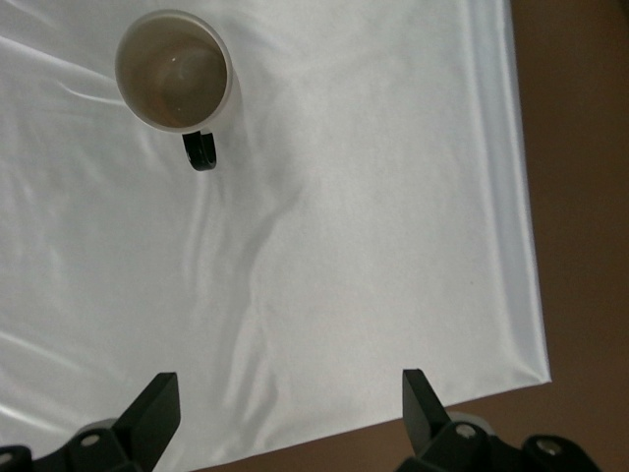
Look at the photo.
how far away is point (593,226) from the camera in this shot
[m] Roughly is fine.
The camera is 0.45 m from point (593,226).

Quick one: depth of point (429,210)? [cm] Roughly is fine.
The depth is 43 cm.

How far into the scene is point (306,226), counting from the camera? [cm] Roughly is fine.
Somewhere near 42 cm.

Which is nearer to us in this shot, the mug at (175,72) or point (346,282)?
The closer one is the mug at (175,72).

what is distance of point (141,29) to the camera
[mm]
It's about 297 mm away.

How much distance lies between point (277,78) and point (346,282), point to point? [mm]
It's about 233 mm.

